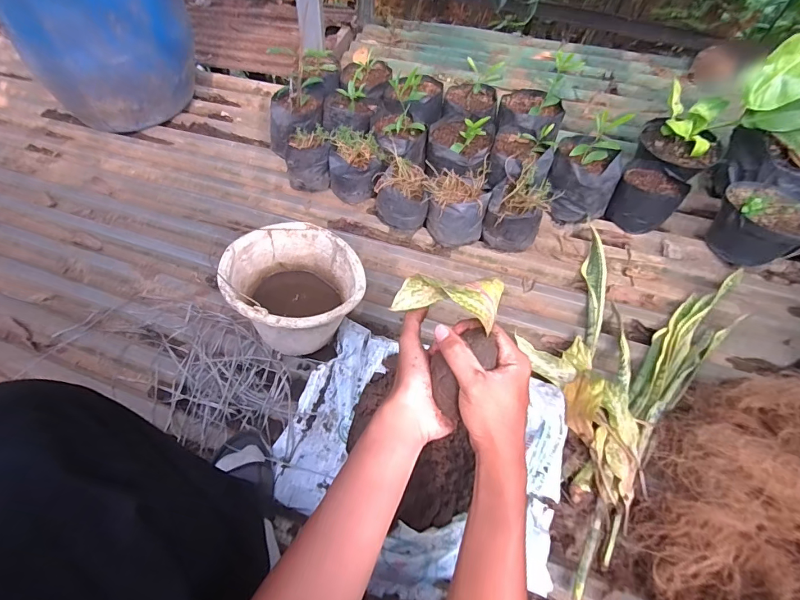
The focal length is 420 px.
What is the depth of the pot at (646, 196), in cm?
98.0
